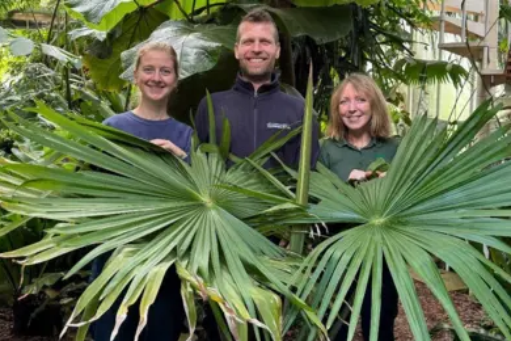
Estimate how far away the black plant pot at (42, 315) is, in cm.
282.8
